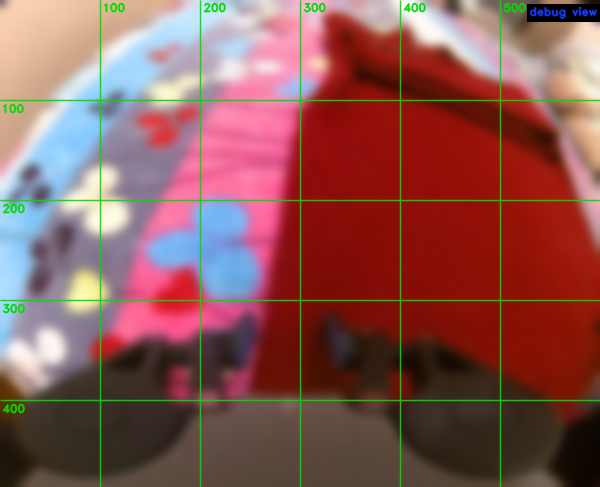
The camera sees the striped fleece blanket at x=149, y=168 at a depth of 8 in.
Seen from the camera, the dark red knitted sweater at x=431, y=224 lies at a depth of 8 in.
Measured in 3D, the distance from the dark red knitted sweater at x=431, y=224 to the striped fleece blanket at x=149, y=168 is 9 in.
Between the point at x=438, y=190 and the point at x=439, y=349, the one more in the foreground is the point at x=439, y=349.
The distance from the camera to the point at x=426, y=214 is 8 in.
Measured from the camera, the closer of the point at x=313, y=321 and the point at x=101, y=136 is the point at x=313, y=321.
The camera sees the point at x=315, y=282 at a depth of 7 in.
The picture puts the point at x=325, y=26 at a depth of 13 in.
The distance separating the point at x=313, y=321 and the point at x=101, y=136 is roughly 10 in.
